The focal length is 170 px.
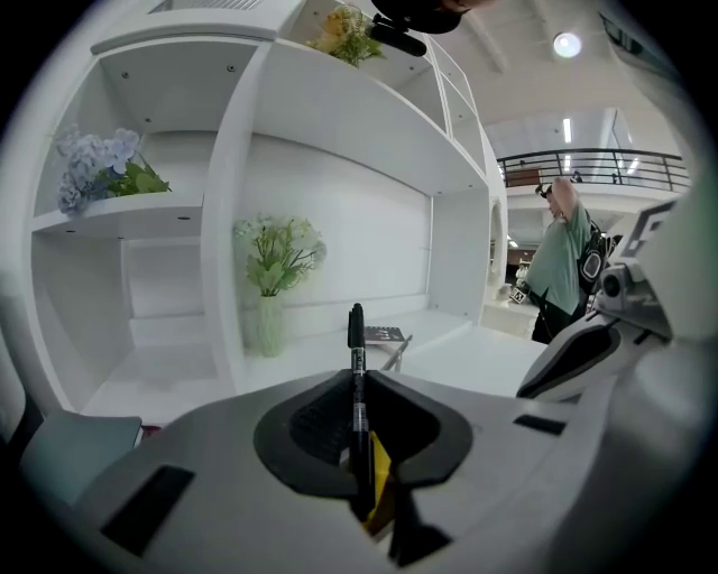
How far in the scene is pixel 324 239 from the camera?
0.44 m

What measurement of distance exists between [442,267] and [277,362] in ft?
2.18

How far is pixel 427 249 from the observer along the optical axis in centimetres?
69.7

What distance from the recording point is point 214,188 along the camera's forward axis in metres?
0.11

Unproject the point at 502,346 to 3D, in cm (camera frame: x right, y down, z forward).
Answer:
(39.8, 16.5, 37.2)

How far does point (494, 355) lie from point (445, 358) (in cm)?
13.7

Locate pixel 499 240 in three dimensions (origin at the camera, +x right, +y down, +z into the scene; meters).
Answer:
(1.353, -0.452, 1.311)

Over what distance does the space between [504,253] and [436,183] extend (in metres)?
1.59

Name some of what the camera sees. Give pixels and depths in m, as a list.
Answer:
- black pen (357,369): 0.116 m

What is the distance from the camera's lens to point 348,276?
19.45 inches

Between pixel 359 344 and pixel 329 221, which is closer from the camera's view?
pixel 359 344

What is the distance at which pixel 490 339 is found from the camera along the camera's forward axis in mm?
427

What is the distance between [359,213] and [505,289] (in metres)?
1.28

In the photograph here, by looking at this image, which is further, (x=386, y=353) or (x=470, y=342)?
(x=470, y=342)

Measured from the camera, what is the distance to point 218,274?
0.428 feet

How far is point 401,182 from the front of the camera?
1.827ft

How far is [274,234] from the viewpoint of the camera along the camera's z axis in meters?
0.25

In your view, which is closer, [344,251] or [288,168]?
[288,168]
